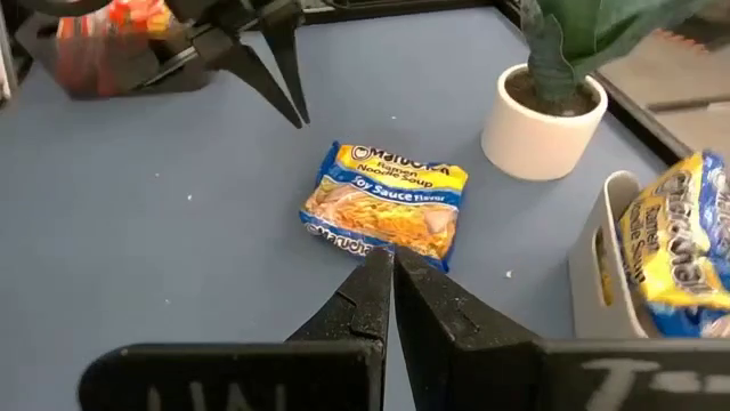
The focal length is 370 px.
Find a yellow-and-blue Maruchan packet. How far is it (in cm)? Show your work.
Location: (383, 201)
Edge pixels: (314, 190), (455, 220)
Span in the image = sqrt((455 - 314)^2 + (220 - 190)^2) = 144 px
Physical span: about 12.4 cm
Depth = focal length * physical span / span in the image = 370 * 12.4 / 144 = 31.9 cm
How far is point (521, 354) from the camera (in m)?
0.04
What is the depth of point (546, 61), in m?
0.30
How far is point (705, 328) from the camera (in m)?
0.19
